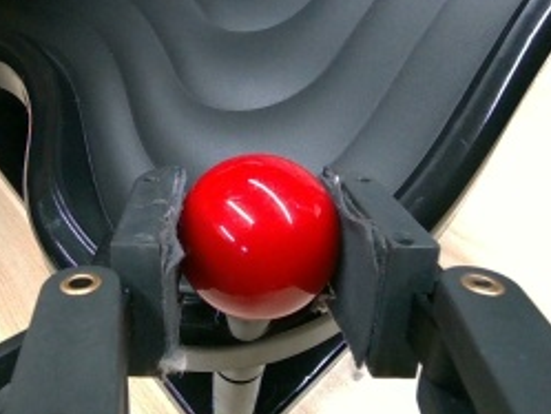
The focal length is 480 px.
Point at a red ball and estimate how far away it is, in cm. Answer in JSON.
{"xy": [260, 229], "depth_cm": 8.7}
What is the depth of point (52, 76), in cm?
18.2
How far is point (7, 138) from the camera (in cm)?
30.2
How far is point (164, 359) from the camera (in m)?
0.08
